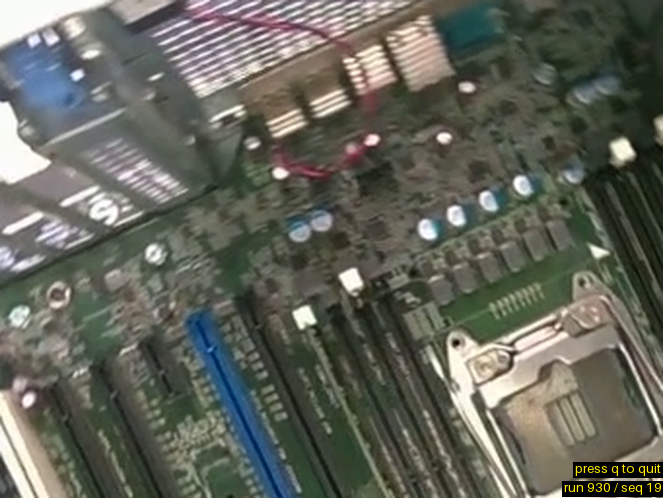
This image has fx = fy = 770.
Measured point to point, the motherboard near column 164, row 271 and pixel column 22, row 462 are 9.0 centimetres apart.
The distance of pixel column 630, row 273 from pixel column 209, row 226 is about 17.0 centimetres.
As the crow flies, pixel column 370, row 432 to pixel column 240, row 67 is 14.5 centimetres.
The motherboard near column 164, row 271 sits 31.3 centimetres from the camera.
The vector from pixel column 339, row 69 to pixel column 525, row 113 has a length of 7.8 centimetres.
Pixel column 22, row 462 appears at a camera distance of 29.3 centimetres.
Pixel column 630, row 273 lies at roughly 30.0 centimetres from the camera.
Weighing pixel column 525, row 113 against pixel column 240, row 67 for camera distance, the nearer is pixel column 240, row 67.
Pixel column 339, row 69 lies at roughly 29.6 centimetres from the camera.
